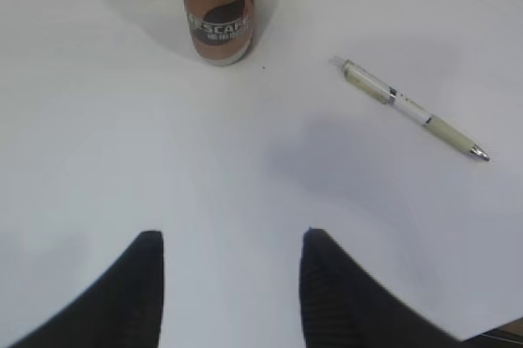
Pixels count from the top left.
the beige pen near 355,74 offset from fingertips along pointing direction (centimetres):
28.9
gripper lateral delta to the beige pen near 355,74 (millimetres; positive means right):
+108
